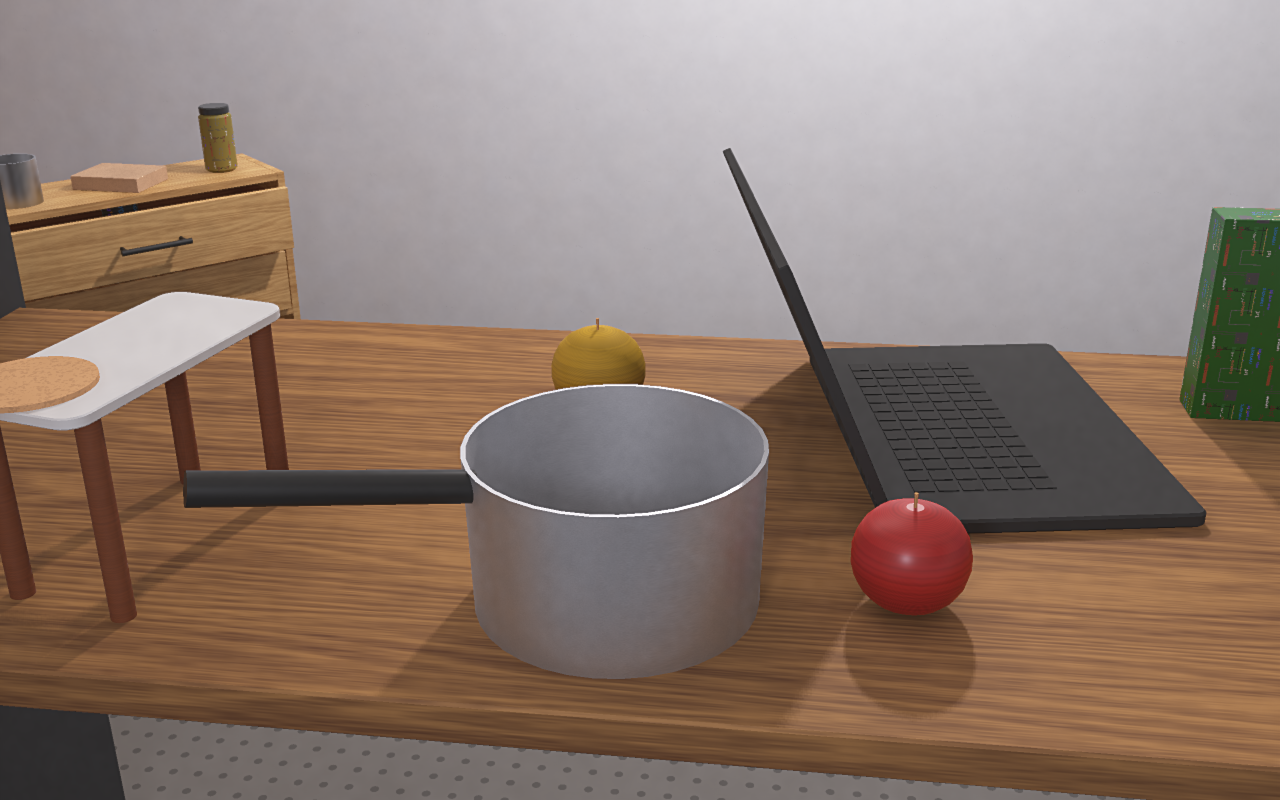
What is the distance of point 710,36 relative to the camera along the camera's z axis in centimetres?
342.2

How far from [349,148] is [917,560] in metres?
3.090

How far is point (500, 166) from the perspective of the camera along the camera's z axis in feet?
11.897

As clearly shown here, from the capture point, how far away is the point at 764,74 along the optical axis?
3444mm

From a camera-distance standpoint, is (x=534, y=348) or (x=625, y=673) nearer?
(x=625, y=673)

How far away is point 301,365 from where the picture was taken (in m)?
1.295

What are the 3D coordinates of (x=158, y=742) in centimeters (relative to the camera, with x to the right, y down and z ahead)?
(-77.8, 55.3, 213.1)

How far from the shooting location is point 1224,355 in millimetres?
1141

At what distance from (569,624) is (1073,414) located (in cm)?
55.8

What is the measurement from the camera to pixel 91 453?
826mm

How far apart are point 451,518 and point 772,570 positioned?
0.822 ft

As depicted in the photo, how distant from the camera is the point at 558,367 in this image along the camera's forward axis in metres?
1.153

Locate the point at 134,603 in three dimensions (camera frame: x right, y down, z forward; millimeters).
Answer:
(-337, 136, 880)

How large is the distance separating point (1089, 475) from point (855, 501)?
188 mm

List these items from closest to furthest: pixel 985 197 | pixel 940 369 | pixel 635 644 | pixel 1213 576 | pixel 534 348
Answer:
pixel 635 644
pixel 1213 576
pixel 940 369
pixel 534 348
pixel 985 197

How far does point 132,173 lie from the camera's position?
252.5cm

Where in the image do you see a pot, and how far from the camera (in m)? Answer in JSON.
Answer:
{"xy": [580, 563], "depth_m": 0.782}

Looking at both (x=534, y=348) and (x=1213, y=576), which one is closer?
(x=1213, y=576)
